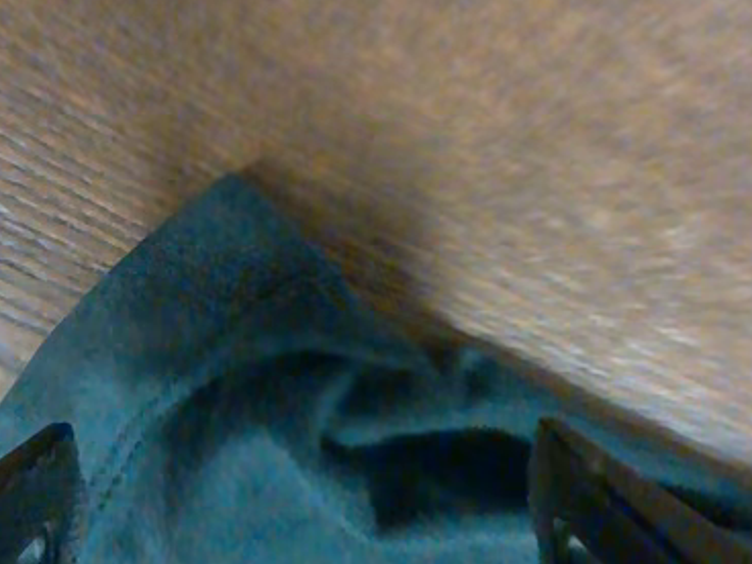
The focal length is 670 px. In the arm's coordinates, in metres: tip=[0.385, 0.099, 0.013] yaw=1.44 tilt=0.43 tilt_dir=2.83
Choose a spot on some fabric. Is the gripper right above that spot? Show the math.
Fabric: pixel (305, 454)
Going straight down, the gripper lands at: (295, 409)
Error right in the image ≈ 0.002 m
Error up in the image ≈ -0.008 m
Image right, in the arm's axes = (cos(yaw), sin(yaw)) = (cos(1.44), sin(1.44)) = (0.130, 0.991)
Image up, in the arm's axes = (-sin(yaw), cos(yaw)) = (-0.991, 0.130)
Move = error right · image right + error up · image up = 0.002 · (0.130, 0.991) + (-0.008) · (-0.991, 0.130) = (0.008, 0.001) m
New position = tip + move = (0.385, 0.099) + (0.008, 0.001) = (0.393, 0.100) m
Length of the move = √(0.008² + 0.001²) = 0.008 m
Lined up (within 0.02 m)? 0.008 < 0.02, so yes
